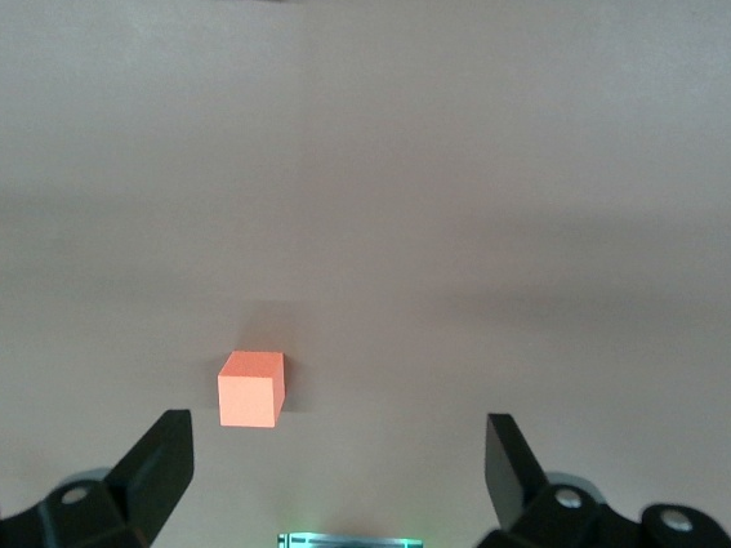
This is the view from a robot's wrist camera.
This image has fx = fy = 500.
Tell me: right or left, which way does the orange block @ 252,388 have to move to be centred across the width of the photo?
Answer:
right
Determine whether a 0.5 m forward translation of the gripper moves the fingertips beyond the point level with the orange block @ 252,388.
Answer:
yes
